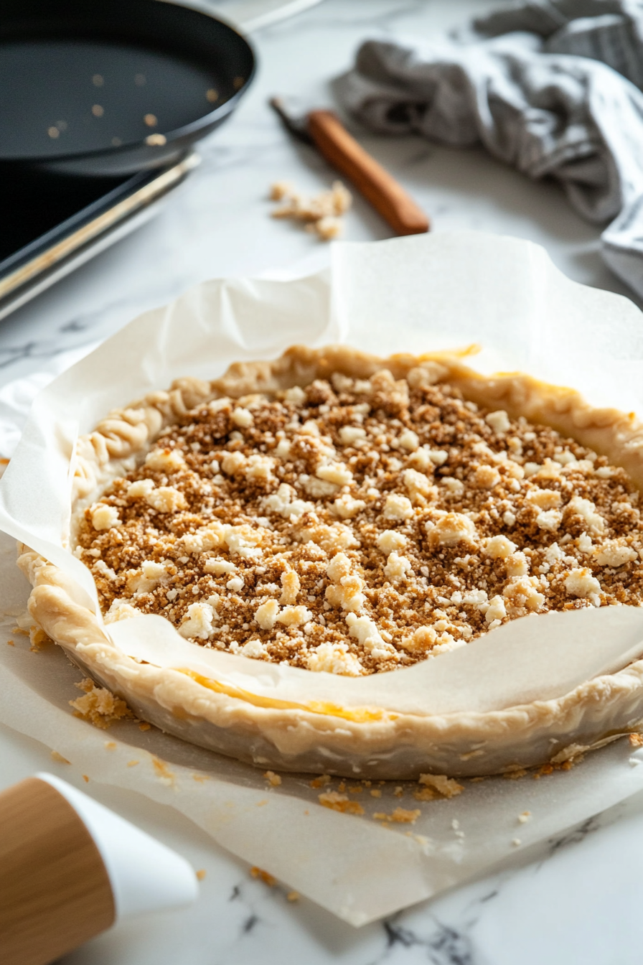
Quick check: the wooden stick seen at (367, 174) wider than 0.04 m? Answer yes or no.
No.

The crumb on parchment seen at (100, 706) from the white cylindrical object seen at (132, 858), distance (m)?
Best guess: 0.086 m.

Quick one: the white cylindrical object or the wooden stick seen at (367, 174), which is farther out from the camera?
The wooden stick is further.

